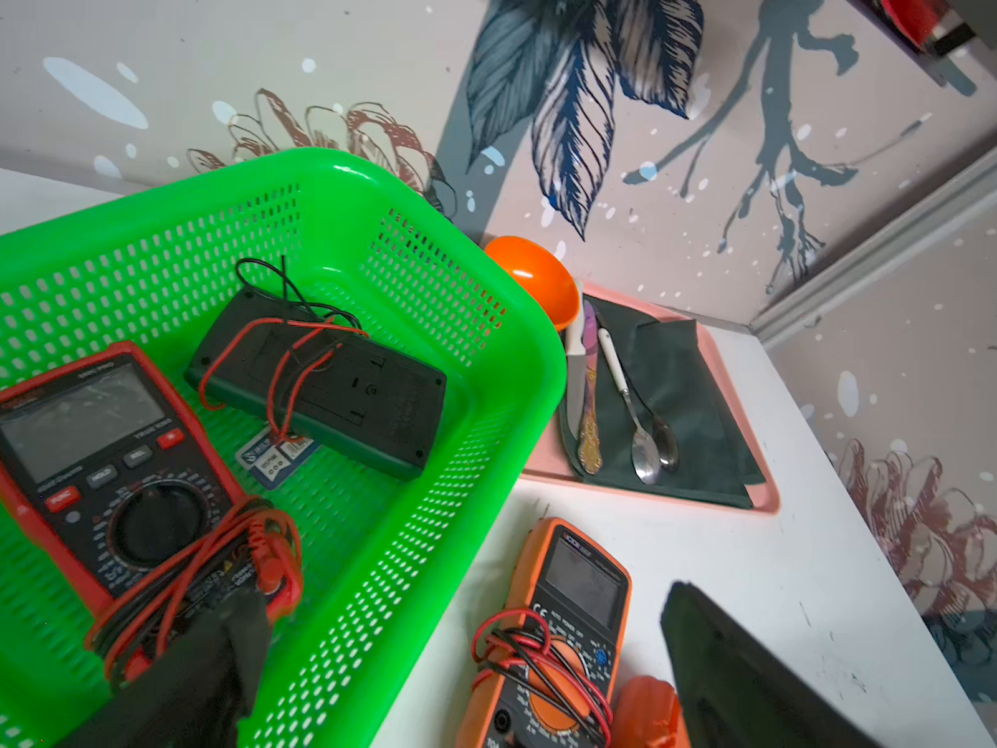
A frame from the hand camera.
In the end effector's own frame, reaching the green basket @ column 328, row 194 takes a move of 11.3 centimetres to the left, 4.9 centimetres up and 30.3 centimetres forward.
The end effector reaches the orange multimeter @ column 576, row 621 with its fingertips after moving 7.3 centimetres to the right, 18.0 centimetres down and 11.4 centimetres forward.
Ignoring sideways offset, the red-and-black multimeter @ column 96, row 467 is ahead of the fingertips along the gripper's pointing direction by 9.9 centimetres.
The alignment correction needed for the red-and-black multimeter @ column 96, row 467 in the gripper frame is 18.1 centimetres to the left and 4.6 centimetres down.
